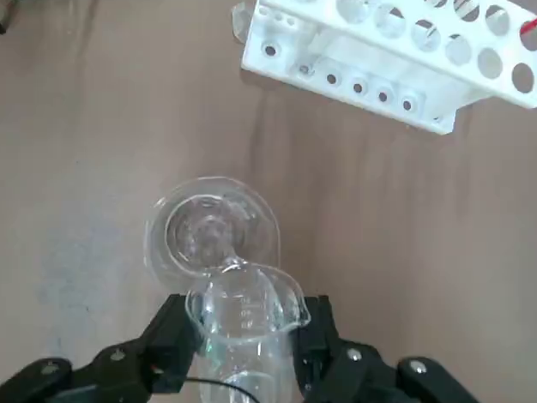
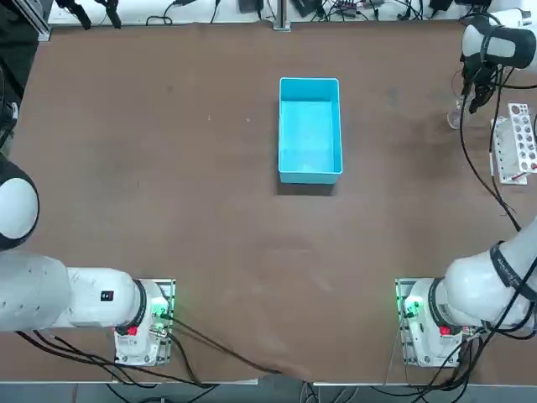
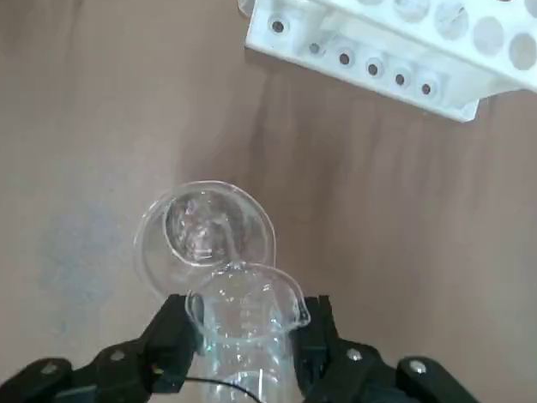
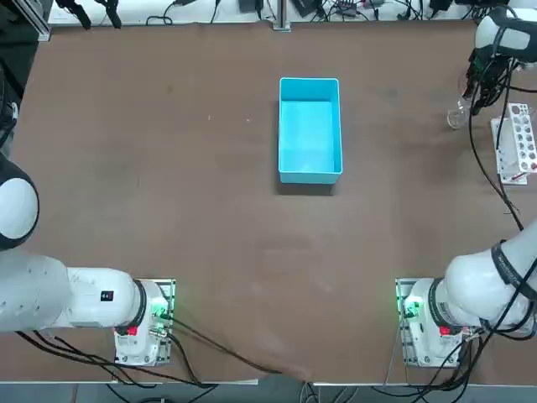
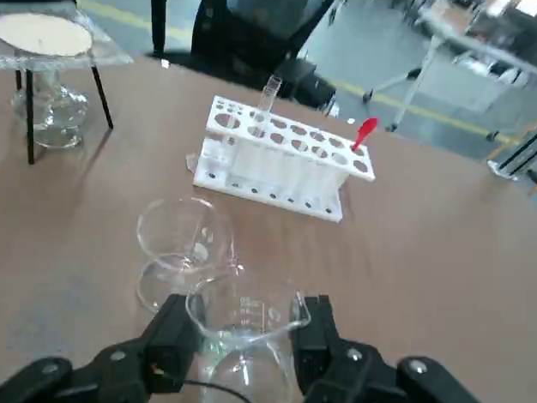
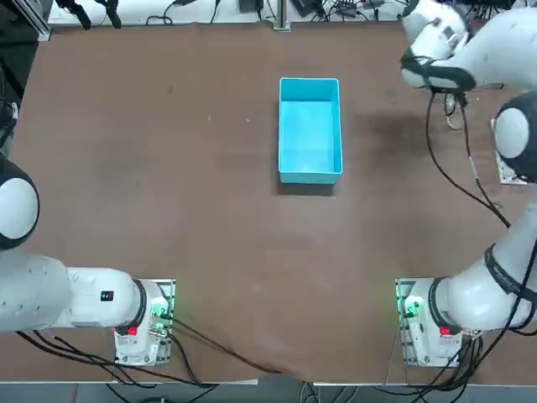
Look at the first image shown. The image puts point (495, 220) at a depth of 35.3 cm.
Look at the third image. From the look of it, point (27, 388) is 8.3 cm from the camera.
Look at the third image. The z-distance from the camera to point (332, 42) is 27.8 cm.
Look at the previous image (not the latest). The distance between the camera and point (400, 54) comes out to 395.6 cm.
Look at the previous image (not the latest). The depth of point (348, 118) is 238.6 cm.
